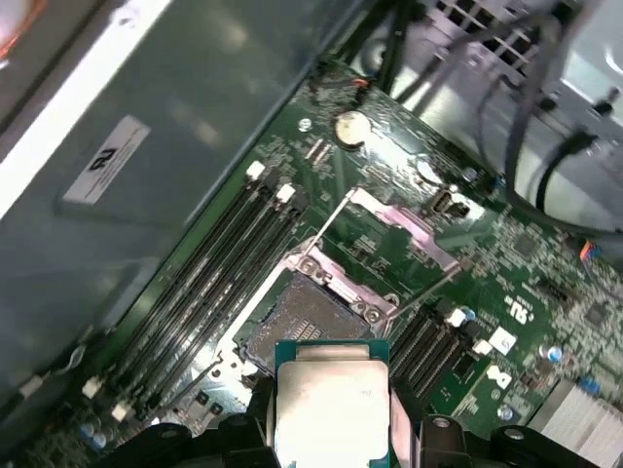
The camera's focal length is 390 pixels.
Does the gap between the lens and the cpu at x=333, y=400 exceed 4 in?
Yes.
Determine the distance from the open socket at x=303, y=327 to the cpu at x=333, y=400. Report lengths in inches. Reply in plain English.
A straight line from the open socket at x=303, y=327 to the cpu at x=333, y=400 would be 3.1 in long.
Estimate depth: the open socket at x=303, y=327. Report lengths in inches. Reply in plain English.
From where the picture was taken, the open socket at x=303, y=327 is about 8.8 in away.
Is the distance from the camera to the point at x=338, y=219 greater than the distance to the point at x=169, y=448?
Yes.
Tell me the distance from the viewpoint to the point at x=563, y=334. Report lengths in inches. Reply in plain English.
The point at x=563, y=334 sits 8.9 in from the camera.
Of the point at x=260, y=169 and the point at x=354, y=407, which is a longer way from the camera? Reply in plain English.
Of the point at x=260, y=169 and the point at x=354, y=407, the one with the larger depth is the point at x=260, y=169.
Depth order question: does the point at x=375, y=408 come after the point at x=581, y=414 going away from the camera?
No.
